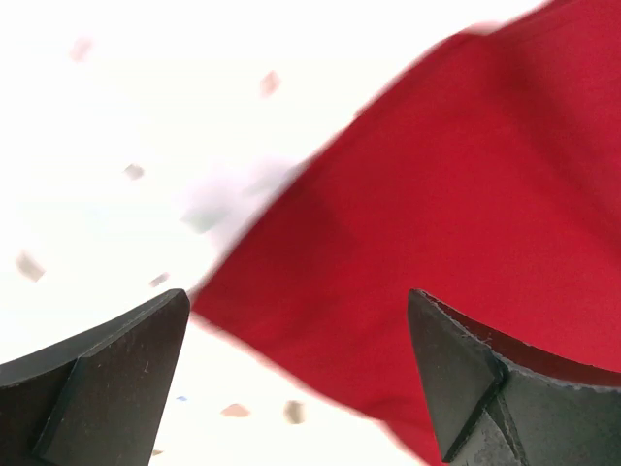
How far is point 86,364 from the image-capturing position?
8.2 cm

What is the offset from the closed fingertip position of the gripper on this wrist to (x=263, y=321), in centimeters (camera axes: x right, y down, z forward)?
(-2.1, 2.2, 5.8)

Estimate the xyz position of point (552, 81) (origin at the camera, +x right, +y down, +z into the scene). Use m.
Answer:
(0.118, -0.077, 0.186)

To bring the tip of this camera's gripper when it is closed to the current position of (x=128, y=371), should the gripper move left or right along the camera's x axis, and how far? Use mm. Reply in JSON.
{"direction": "left", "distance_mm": 42}

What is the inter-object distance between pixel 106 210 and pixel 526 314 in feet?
0.783

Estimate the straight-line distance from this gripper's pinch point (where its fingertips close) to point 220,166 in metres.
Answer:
0.076

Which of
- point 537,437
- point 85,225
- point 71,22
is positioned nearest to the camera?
point 537,437

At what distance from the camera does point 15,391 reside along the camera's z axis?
0.063 metres

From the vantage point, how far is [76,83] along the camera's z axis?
0.161 metres

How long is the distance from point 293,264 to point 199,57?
10.7 cm

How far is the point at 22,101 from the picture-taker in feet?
0.527

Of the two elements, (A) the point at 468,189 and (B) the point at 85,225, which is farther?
(A) the point at 468,189

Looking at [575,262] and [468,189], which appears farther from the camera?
[575,262]

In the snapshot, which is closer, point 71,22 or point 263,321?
point 71,22

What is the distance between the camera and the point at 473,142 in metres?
0.193

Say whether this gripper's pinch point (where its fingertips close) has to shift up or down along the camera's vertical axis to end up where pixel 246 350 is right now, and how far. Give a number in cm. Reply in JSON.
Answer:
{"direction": "down", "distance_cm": 4.0}

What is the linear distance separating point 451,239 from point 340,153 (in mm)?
78

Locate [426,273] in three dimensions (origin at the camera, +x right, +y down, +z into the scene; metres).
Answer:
(0.061, 0.021, 0.211)

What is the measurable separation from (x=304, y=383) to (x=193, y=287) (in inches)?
3.41

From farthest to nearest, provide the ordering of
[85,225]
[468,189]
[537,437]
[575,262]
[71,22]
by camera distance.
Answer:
1. [575,262]
2. [468,189]
3. [85,225]
4. [71,22]
5. [537,437]

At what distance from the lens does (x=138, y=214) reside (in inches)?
7.13

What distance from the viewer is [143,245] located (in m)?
0.186

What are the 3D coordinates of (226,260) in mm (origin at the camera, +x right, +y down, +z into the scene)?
(-46, 13, 194)

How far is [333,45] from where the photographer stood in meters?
0.171

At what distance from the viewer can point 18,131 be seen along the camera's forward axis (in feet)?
0.537

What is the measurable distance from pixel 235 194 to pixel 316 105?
5.8cm

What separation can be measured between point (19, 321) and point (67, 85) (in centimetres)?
11.9
